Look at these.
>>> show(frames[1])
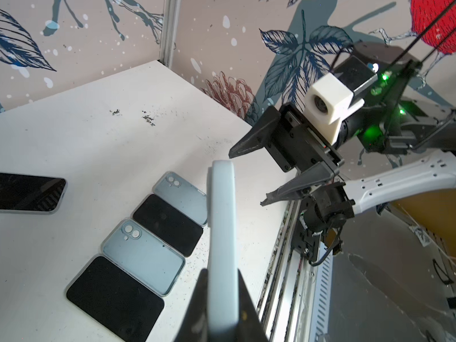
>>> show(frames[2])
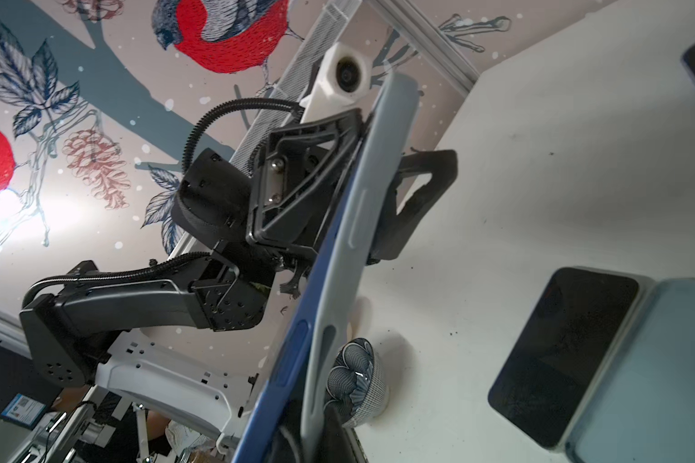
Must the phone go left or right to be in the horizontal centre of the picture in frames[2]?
left

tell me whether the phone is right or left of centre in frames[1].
left

